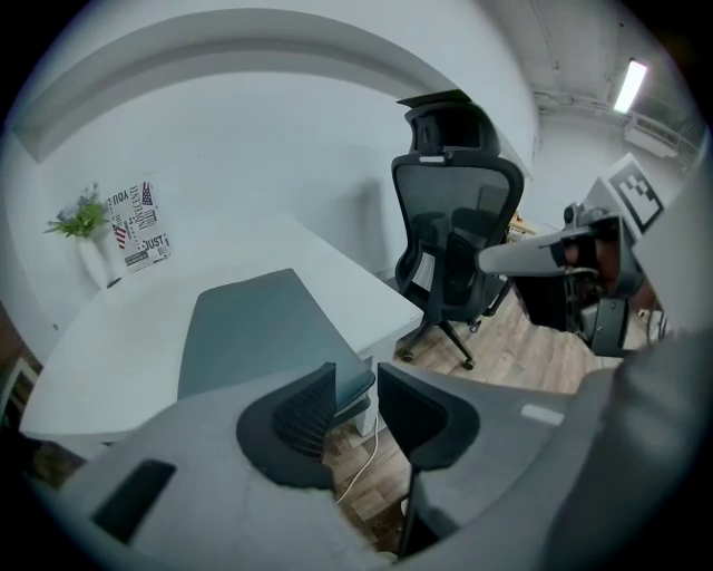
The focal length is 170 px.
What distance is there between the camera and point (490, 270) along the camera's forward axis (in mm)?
130

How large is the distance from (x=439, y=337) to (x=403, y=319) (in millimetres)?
1056

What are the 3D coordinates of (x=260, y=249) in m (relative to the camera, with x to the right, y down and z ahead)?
(-0.232, -0.081, 0.368)

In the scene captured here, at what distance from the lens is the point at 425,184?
1.764ft

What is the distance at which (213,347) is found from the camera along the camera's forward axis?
129 millimetres

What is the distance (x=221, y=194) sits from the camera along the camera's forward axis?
42.5cm

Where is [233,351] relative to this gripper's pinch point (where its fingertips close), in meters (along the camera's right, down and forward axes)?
(-0.125, 0.012, 0.022)

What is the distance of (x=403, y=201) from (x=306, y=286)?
0.646m

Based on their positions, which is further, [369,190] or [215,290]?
[369,190]

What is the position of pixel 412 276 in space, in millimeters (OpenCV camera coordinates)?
(256, -32, 745)

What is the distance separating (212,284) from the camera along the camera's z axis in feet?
0.782

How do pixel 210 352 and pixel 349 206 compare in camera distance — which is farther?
pixel 349 206

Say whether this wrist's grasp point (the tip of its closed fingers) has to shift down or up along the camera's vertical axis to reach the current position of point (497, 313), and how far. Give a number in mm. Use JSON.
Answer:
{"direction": "down", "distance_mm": 220}

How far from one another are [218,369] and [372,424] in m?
0.635

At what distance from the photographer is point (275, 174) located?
0.493m

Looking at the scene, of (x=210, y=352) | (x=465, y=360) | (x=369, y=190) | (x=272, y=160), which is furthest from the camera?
(x=465, y=360)

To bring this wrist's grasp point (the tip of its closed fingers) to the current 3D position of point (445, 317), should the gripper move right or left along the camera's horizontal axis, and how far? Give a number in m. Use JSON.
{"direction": "right", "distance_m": 0.380}

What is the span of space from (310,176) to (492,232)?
65.6 cm

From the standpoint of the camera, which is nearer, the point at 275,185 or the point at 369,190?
the point at 275,185

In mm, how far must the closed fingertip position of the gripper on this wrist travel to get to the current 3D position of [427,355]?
1018

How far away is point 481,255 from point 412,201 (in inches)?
23.93

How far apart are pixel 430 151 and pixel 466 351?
3.315 feet

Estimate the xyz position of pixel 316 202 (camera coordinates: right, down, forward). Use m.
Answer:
(-0.158, -0.322, 0.623)

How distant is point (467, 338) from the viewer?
103.6cm

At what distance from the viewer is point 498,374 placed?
793 mm

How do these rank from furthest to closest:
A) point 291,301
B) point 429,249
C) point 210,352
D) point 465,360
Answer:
point 465,360
point 429,249
point 291,301
point 210,352

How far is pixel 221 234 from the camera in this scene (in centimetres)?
47.9
